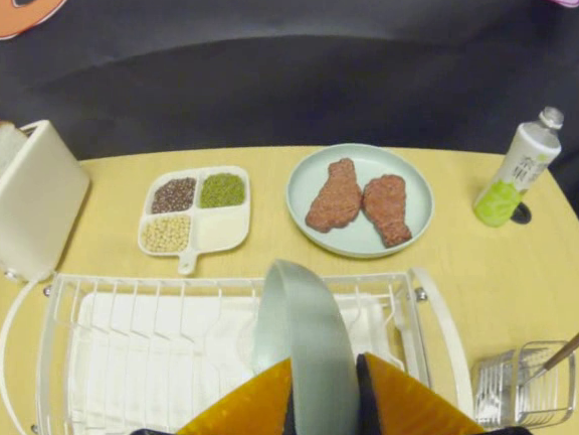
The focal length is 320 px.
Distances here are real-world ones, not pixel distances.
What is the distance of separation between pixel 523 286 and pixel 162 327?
1.576 feet

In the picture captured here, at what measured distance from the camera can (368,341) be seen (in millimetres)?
316

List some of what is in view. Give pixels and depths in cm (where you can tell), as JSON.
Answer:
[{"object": "grey-green plate", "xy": [308, 344]}, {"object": "tilted bottle", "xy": [518, 168], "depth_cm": 32.9}, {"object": "pale wooden tabletop", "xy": [484, 285], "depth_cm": 36.8}, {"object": "small wire basket", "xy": [523, 387]}, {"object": "light blue plate", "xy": [303, 185], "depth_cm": 48.5}, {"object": "white wire dish rack", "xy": [132, 344]}]

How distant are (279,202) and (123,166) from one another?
32.7 centimetres

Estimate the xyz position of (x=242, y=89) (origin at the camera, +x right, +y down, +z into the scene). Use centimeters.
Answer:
(-9.1, -26.5, 54.1)

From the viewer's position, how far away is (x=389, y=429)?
0.07 m

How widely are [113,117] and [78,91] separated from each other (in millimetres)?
107

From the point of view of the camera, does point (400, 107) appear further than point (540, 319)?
Yes

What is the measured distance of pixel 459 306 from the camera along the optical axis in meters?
0.35

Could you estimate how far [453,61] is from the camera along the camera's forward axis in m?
0.48

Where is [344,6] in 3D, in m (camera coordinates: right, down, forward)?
(0.072, -0.392, 0.408)

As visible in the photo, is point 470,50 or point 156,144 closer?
point 470,50

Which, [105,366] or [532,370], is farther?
[105,366]

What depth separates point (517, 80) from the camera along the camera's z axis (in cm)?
49.2

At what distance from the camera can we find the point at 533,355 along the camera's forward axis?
0.743 feet

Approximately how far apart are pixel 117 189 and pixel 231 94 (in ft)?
0.92

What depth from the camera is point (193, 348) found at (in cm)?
31.4

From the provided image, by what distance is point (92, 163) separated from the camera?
0.57 meters
